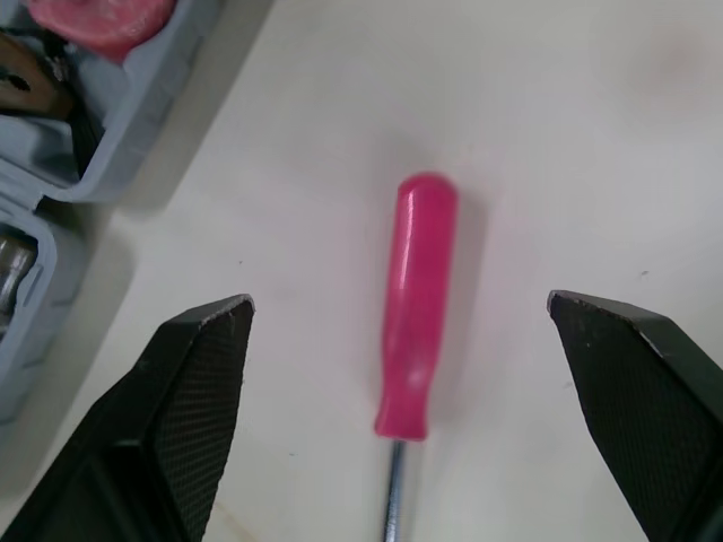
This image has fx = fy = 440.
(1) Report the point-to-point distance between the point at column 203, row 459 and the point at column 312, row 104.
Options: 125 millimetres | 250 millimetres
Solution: 125 millimetres
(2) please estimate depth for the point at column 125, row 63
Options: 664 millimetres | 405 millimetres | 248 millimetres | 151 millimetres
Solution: 151 millimetres
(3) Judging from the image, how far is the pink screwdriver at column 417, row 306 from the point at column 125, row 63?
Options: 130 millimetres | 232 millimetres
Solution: 130 millimetres
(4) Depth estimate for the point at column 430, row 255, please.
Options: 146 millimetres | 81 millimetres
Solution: 146 millimetres
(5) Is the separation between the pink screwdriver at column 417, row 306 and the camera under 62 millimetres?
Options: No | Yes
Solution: No
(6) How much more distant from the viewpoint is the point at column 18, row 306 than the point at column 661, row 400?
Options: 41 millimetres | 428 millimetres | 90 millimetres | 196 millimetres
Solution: 90 millimetres
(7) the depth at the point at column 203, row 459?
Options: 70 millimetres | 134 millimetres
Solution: 70 millimetres
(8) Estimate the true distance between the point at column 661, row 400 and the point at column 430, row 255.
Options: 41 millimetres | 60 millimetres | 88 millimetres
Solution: 88 millimetres
